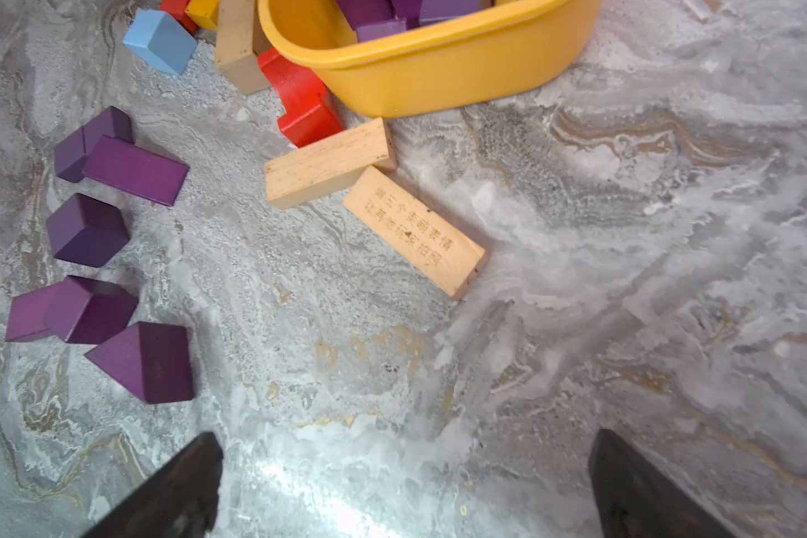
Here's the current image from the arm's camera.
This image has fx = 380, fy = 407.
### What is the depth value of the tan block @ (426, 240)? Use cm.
17.5 centimeters.

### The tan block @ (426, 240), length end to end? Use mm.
Around 76 millimeters, longest side.

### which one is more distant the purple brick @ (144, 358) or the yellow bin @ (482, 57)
Looks like the purple brick.

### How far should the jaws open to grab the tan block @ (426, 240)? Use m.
It's about 0.024 meters across.

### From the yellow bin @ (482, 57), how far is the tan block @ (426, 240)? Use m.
Best guess: 0.077 meters.

